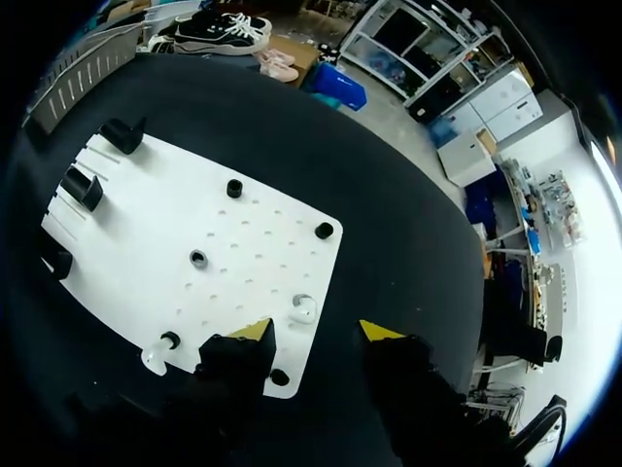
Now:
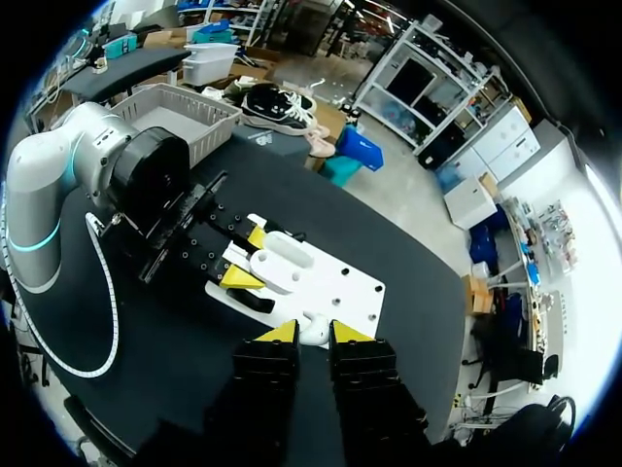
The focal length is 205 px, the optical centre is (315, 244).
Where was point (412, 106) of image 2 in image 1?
[402, 56]
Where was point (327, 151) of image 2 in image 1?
[287, 75]
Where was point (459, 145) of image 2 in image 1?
[454, 99]
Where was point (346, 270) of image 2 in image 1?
[236, 186]
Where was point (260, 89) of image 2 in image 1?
[199, 15]
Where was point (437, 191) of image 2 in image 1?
[430, 144]
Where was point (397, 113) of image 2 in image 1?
[385, 63]
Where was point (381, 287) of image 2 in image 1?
[330, 227]
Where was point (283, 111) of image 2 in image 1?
[222, 29]
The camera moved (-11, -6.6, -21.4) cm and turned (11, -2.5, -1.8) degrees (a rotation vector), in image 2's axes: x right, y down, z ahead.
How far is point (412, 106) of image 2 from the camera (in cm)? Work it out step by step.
In image 1: (402, 56)
Lens distortion: too large to triangulate
Estimated depth ≈ 213.0 cm
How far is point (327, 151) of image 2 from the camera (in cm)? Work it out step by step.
In image 1: (287, 75)
Lens distortion: too large to triangulate
Estimated depth ≈ 86.2 cm
